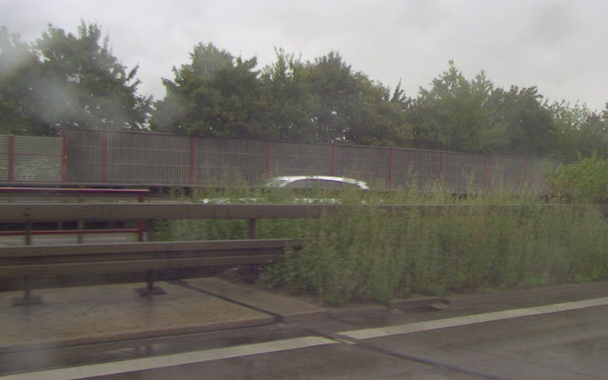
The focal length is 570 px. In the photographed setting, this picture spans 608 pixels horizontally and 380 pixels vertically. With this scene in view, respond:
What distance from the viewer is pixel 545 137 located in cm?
4021

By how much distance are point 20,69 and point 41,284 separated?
2203 centimetres

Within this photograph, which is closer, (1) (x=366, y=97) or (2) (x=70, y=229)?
(2) (x=70, y=229)

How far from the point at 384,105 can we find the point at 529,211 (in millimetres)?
27266

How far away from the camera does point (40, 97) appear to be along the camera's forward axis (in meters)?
25.4

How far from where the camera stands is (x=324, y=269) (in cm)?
697

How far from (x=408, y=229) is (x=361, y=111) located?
26.2 m

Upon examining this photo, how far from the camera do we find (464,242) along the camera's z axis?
8277mm

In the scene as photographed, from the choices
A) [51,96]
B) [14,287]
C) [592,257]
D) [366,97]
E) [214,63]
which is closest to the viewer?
[14,287]

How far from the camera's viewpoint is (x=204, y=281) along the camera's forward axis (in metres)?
7.58

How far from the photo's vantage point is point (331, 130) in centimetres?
3257

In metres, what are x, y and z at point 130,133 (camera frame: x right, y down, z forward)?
(-8.10, -2.52, 26.82)

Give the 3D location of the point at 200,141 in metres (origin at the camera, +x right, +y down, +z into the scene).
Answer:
(-5.11, -2.31, 28.26)

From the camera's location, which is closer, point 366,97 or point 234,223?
point 234,223

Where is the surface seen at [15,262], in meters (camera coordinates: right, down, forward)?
(-2.96, 0.72, 5.98)

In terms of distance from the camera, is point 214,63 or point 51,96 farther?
point 214,63

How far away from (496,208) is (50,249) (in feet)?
22.0

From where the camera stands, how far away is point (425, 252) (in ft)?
26.7

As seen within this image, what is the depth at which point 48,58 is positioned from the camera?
27.1 metres

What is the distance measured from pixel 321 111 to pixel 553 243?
24309 mm

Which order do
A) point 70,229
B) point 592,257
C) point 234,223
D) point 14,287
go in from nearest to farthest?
point 14,287 < point 70,229 < point 234,223 < point 592,257

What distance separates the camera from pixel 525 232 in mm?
8888

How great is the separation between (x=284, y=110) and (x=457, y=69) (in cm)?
1741
